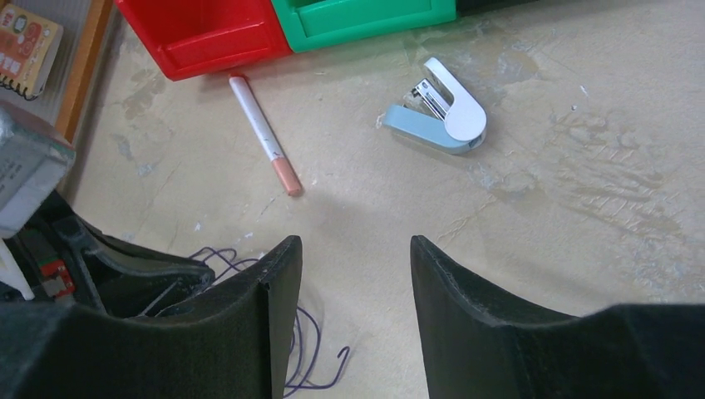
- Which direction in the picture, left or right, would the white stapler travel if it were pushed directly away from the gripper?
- right
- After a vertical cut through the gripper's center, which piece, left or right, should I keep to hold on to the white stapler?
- right
